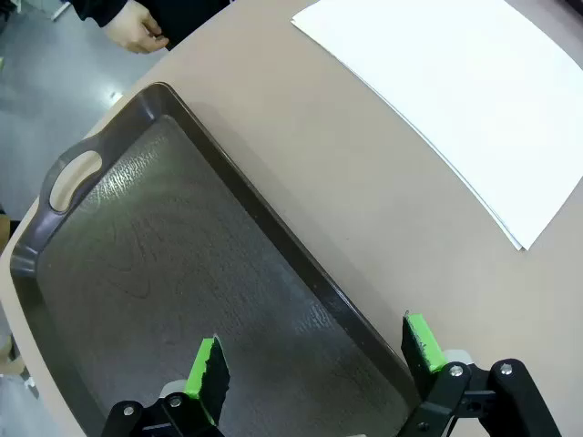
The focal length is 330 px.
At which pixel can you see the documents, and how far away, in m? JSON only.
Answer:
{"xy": [455, 101], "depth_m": 0.239}

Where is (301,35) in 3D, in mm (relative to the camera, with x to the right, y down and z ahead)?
(10, -173, 274)

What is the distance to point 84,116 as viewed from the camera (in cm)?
147.0

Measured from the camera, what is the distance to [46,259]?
0.286m

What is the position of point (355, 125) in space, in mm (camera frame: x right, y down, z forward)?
(52, -77, 251)

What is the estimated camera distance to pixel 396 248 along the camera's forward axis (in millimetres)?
232

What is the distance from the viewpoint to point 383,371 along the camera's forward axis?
0.209m

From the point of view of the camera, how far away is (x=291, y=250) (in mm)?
231

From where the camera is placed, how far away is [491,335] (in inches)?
8.17

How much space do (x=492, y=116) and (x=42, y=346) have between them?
478mm

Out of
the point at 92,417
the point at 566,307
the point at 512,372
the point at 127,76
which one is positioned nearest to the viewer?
the point at 512,372

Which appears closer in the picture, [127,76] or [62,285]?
[62,285]

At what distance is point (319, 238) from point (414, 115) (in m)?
0.127

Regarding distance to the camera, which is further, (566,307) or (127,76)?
(127,76)

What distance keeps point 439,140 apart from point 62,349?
40.4 centimetres

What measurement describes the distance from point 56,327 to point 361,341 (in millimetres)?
300

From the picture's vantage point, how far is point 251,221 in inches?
9.79

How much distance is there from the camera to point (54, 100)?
5.115 ft
